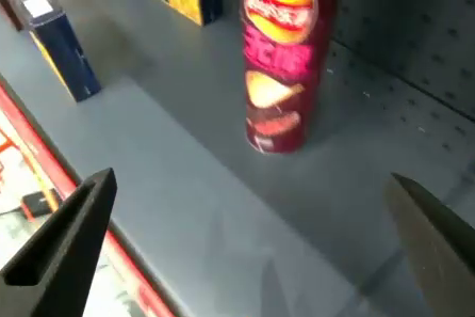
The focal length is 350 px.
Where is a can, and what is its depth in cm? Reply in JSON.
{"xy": [287, 25], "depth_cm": 24.2}
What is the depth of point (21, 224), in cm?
136.8
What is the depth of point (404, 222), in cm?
10.7
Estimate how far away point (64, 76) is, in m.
0.385
